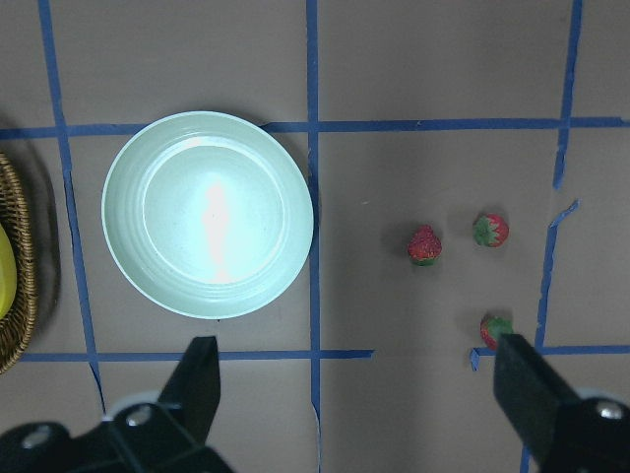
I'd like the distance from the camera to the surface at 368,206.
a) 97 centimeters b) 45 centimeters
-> b
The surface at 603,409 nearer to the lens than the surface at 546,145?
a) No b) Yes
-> b
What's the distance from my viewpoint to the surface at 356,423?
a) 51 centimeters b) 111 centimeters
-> a
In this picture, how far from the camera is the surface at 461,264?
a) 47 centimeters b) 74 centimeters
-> a
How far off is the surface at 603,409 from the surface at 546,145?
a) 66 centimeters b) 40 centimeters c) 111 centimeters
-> b
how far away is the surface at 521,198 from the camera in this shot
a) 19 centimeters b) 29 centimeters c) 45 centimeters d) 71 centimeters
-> c
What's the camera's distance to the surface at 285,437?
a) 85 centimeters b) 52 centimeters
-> b
